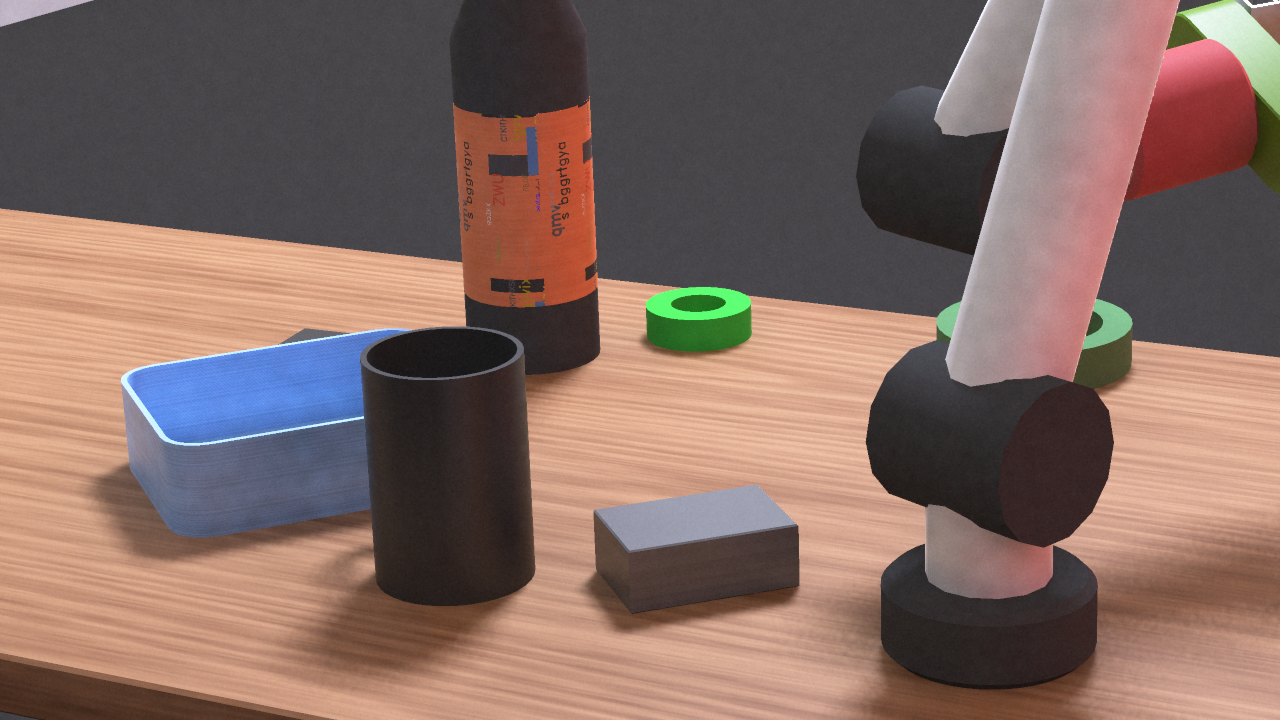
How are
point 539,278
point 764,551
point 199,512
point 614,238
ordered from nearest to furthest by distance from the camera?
point 764,551 → point 199,512 → point 539,278 → point 614,238

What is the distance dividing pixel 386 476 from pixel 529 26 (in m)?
0.344

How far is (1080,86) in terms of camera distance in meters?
1.190

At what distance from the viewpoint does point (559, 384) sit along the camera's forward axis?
1.601 metres

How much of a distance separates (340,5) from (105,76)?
2.204 ft

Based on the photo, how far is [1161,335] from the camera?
373.8cm

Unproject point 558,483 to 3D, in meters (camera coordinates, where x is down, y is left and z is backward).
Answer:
(0.063, 0.041, -1.460)

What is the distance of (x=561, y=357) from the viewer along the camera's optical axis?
161.8 centimetres

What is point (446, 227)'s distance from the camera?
4.323 m

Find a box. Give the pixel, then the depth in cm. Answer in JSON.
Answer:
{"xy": [696, 548], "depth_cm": 130.4}

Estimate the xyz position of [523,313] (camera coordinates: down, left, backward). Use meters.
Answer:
(-0.026, 0.065, -1.606)

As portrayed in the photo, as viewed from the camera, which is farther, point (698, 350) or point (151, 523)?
point (698, 350)

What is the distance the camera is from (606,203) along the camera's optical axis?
14.482 feet

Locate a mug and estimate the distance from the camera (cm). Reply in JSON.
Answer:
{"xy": [448, 465], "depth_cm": 129.8}

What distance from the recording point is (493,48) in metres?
1.558

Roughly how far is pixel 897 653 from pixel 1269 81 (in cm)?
33.1

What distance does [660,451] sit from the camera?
1.497m

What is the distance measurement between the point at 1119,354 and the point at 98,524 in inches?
21.85

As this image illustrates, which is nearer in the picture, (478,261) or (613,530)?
(613,530)
